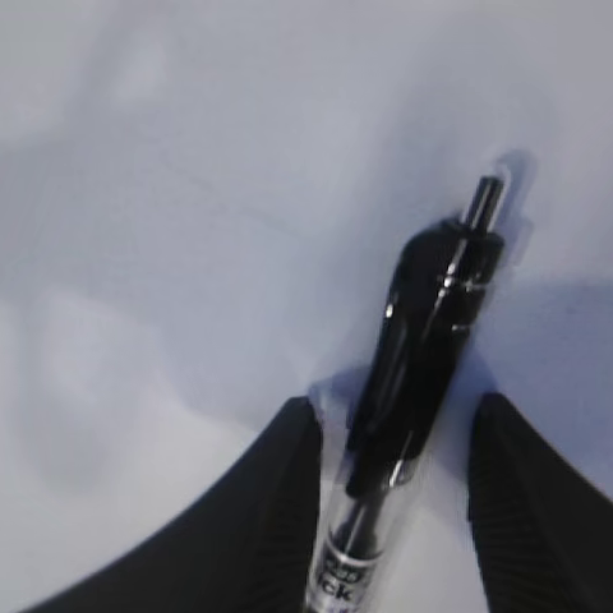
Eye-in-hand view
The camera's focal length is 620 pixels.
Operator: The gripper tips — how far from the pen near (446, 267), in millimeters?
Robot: 37
